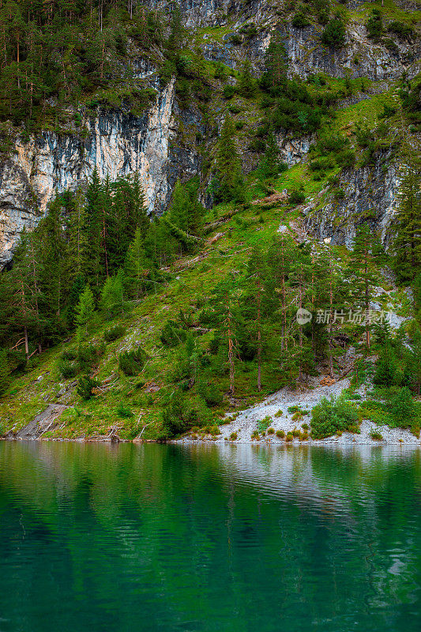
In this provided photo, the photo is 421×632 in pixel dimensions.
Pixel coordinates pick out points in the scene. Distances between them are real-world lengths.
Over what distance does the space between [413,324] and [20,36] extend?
275 feet

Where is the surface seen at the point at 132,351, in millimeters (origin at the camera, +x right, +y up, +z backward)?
(-9169, -4122, -50281)

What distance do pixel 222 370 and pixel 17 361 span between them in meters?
30.1

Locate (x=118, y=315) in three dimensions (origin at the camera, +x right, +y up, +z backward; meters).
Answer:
(-13.20, 0.06, -61.25)

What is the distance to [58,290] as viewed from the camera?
64.8 metres

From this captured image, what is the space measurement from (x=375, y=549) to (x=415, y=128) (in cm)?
6871

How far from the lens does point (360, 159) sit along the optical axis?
6800 cm

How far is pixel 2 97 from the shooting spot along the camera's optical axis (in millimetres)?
74375

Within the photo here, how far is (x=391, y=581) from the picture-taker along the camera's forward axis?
9.32m

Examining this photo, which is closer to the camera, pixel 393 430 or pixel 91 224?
pixel 393 430

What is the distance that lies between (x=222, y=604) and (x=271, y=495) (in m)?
9.31

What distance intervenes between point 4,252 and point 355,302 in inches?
2172

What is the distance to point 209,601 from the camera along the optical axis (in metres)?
8.33

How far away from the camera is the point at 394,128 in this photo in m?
66.8

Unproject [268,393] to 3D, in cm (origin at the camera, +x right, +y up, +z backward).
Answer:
(589, -784, -4322)

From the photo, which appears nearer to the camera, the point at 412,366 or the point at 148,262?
the point at 412,366

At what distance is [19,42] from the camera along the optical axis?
258ft

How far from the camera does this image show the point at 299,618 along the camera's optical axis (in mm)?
7660

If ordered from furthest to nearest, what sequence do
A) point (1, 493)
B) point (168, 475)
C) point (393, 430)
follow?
point (393, 430) > point (168, 475) > point (1, 493)

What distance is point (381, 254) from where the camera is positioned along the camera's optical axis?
51156 mm

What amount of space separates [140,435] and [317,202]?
48537 millimetres

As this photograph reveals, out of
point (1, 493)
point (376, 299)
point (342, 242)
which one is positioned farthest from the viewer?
point (342, 242)

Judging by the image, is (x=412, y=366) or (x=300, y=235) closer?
(x=412, y=366)
